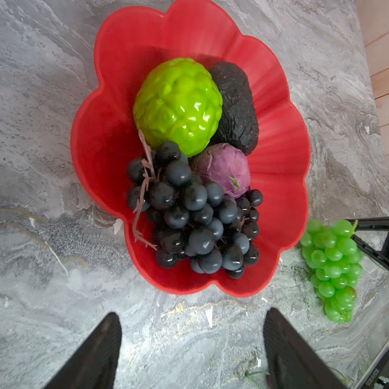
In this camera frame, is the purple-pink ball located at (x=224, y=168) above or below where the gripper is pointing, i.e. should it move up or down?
up
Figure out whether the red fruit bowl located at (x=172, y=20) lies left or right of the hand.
left
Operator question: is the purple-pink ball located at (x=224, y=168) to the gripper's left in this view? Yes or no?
no
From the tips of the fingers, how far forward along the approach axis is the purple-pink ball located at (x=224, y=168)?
124 mm
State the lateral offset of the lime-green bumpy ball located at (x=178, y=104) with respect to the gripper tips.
left: 8 mm
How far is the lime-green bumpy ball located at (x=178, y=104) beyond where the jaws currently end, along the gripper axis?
110 mm
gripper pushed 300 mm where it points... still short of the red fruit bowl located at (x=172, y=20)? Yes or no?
no
